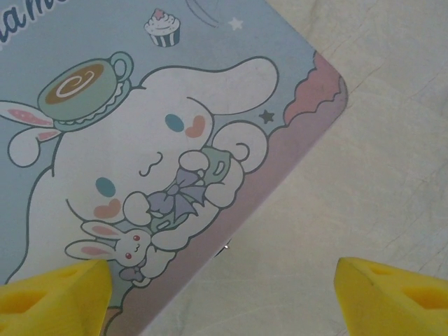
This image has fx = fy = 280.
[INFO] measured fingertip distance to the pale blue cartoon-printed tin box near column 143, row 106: 2.6 inches
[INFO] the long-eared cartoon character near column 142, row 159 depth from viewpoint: 4.0 inches
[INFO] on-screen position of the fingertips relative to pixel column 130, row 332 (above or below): above
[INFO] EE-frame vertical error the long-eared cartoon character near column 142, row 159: 1.2 inches up
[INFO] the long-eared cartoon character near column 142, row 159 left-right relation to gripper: left
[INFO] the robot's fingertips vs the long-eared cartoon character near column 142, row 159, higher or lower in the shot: lower
